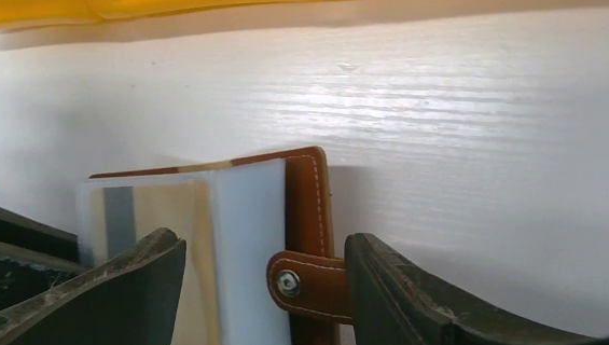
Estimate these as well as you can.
Operator: What's the z-distance of the spot at 28,79 from the camera? Reply in plain English.
Robot: The distance from the camera to the spot at 28,79 is 0.281m.
Operator: How far is the spot at 332,164 to the spot at 386,284? Reply in plain English.
Robot: The direct distance between the spot at 332,164 and the spot at 386,284 works out to 0.110m.
Operator: Are the camera and the spot at 248,259 separated by more than 0.3m? True or false?
Robot: false
Operator: Distance, the spot at 28,79 to the spot at 528,18? Reply in plain English.
Robot: The vector from the spot at 28,79 to the spot at 528,18 has a length of 0.276m.
Operator: is the camera less than 0.1m away from the spot at 483,32
True or false?
Robot: false
Operator: Measure how far the spot at 483,32 and the spot at 248,259 are from each other. Reply in plain English.
Robot: The segment joining the spot at 483,32 and the spot at 248,259 has a length of 0.128m.
